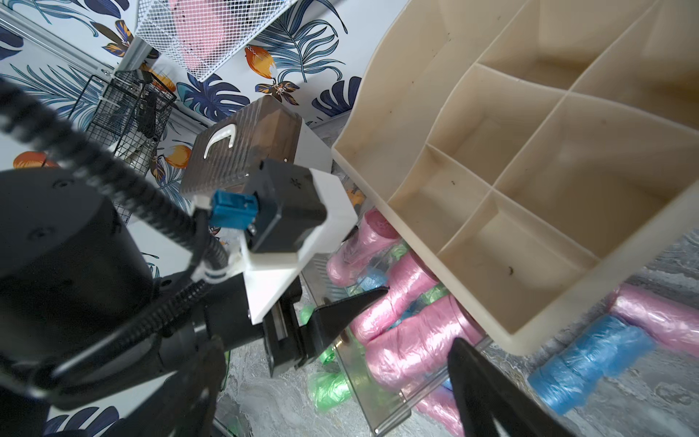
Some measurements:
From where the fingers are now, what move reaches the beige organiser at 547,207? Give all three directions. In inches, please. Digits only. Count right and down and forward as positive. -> [4.9, -1.0, 2.8]
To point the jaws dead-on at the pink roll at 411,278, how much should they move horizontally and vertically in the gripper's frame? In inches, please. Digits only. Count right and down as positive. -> [2.5, 2.3]
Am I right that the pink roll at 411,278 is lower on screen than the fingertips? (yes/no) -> No.
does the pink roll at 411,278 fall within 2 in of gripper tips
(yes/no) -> No.
